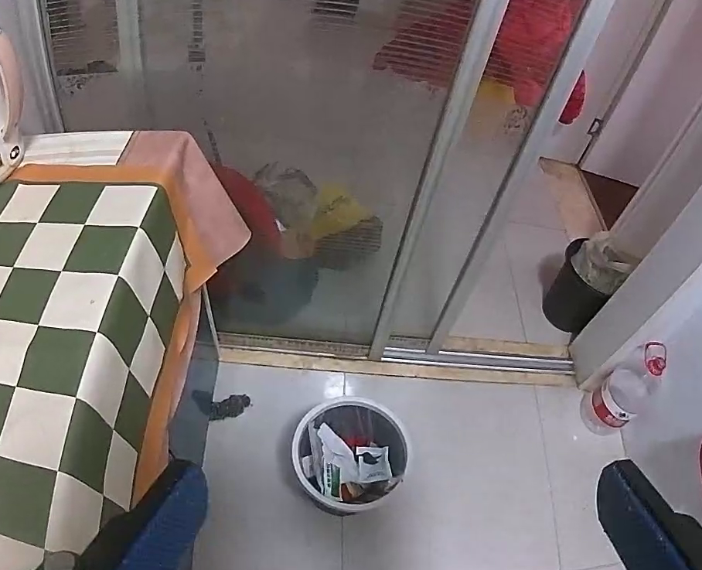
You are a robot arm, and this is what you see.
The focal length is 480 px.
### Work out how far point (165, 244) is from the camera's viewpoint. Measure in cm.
61.6 centimetres from the camera.

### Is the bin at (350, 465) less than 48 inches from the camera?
Yep

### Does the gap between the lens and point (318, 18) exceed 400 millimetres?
Yep

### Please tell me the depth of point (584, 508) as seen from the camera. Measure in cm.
Somewhere near 115.0 centimetres.

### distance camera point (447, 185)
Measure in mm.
It's roughly 917 millimetres from the lens.

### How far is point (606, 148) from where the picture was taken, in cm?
210.0 centimetres.

